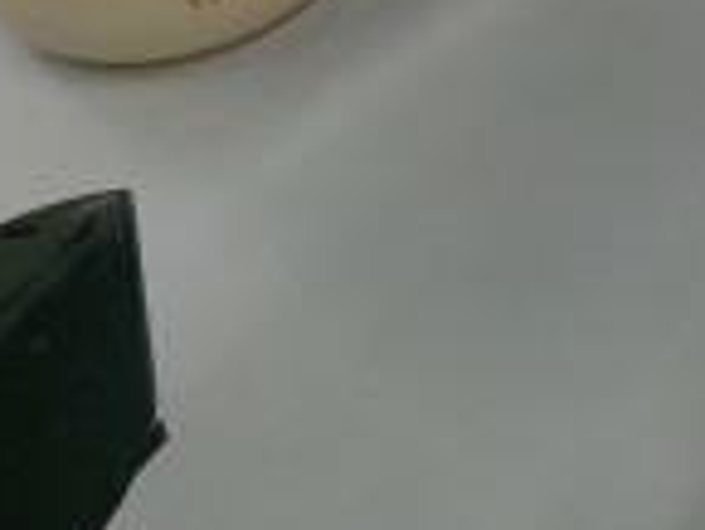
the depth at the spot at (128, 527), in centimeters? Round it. 20 centimeters
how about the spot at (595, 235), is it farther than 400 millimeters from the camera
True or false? false
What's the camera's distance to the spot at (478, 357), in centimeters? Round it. 20 centimeters
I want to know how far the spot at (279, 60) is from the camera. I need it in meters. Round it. 0.26 meters
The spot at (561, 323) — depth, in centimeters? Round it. 20 centimeters
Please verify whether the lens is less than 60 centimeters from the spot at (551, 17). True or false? true
